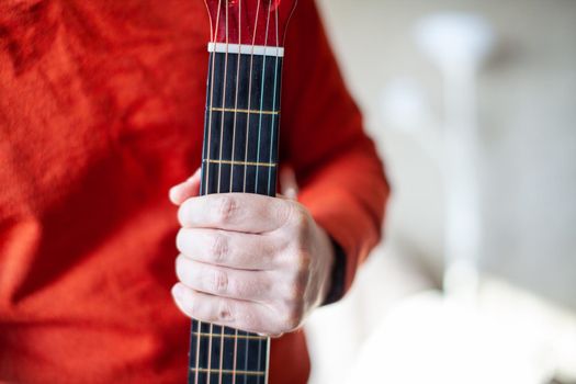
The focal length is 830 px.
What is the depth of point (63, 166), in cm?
49.6
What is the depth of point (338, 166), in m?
0.604
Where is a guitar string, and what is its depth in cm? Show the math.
Location: (274, 106)
Edge pixels: (268, 192), (277, 8)
Span in the image = √((277 - 268)² + (192 - 8)²) = 184 px
Real span ≈ 10.8 cm
Distance = focal length · real span / span in the image = 830 · 10.8 / 184 = 48.7 cm
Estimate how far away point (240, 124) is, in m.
0.486
